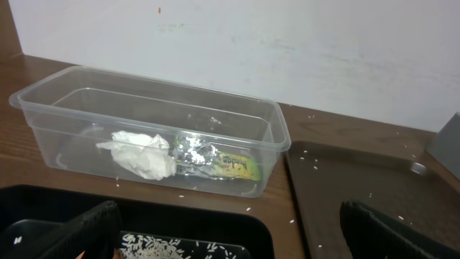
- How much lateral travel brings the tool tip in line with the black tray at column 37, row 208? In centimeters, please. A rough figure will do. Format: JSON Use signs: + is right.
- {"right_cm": -20}
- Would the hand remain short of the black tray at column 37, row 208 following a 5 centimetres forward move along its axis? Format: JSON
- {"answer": true}
